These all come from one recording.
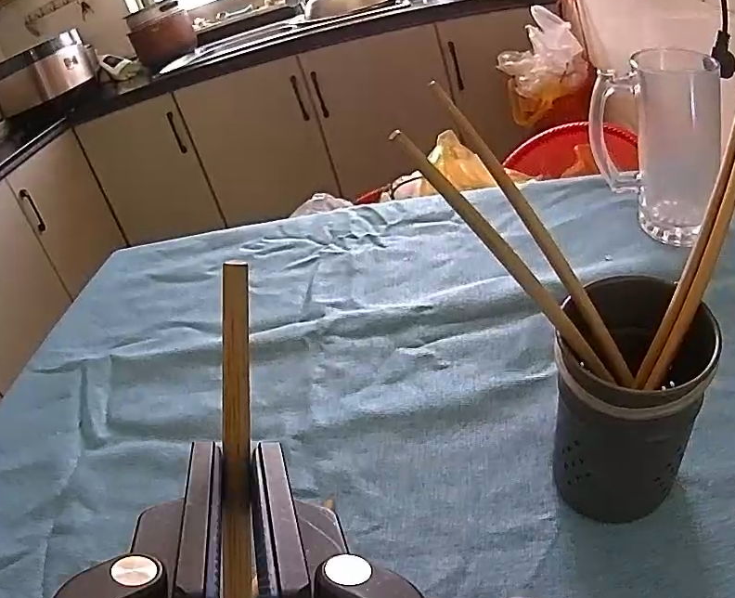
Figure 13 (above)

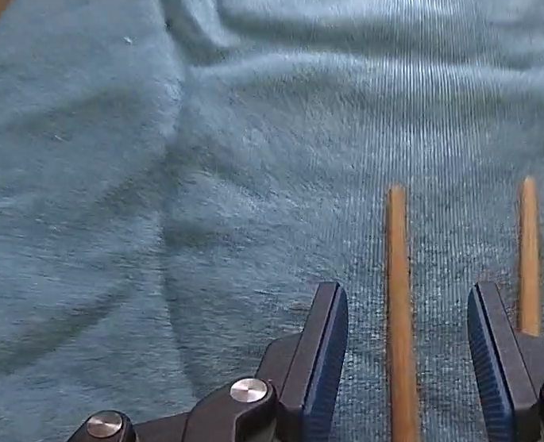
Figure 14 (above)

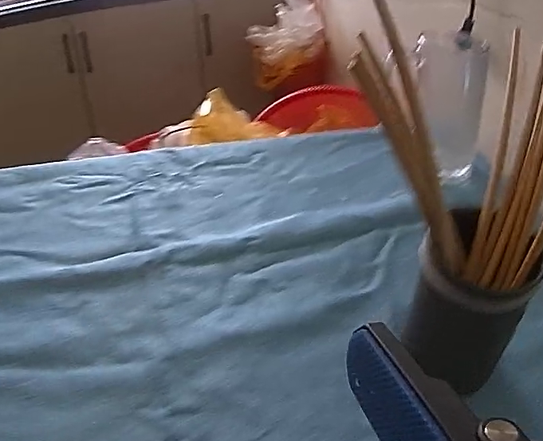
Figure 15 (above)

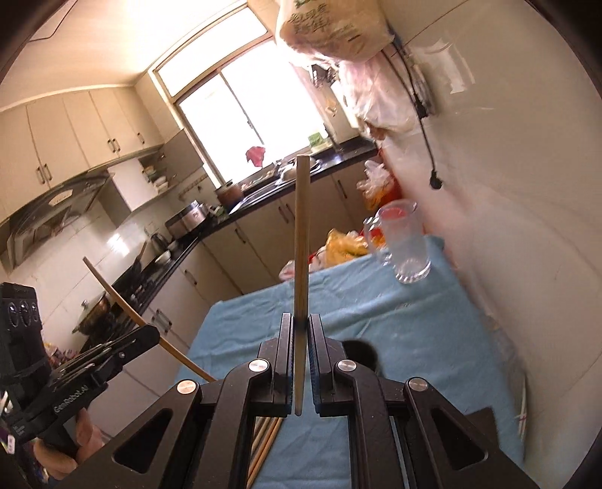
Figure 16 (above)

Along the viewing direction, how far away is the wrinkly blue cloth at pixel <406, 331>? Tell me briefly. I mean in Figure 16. Roughly 35.3 cm from the viewpoint.
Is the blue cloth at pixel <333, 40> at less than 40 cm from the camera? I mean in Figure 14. yes
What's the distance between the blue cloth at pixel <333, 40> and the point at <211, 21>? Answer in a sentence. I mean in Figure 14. It's about 5.8 cm.
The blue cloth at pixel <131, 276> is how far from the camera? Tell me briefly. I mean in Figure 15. 39.4 cm or so.
